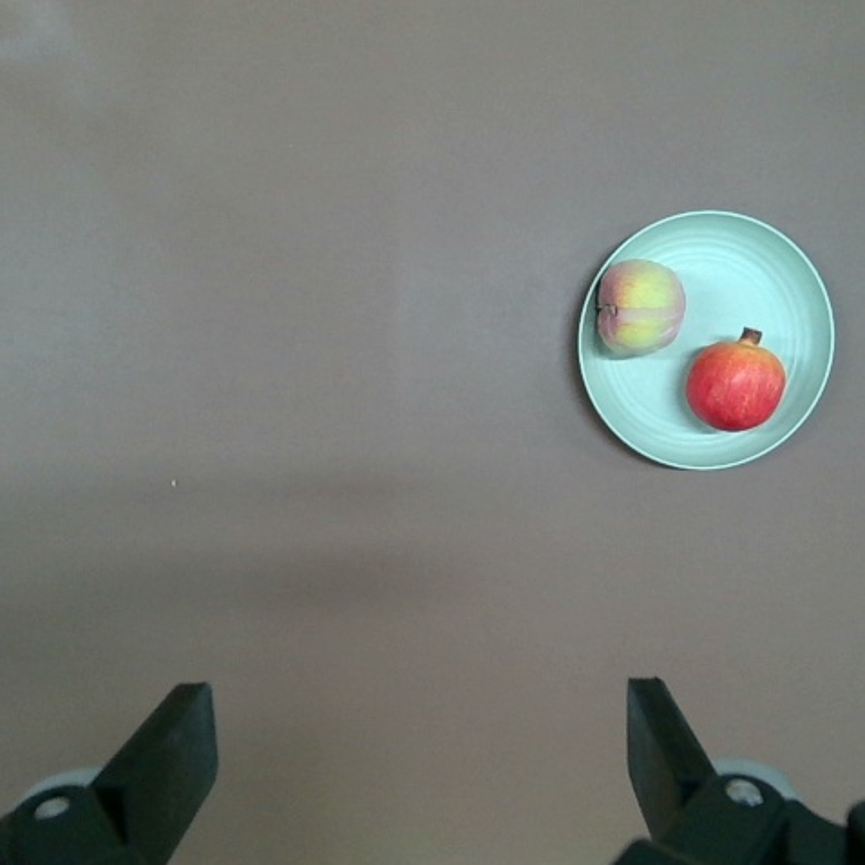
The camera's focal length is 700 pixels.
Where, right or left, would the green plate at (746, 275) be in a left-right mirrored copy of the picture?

left

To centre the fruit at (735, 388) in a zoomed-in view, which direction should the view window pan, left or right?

right

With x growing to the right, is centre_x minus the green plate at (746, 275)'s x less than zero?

yes

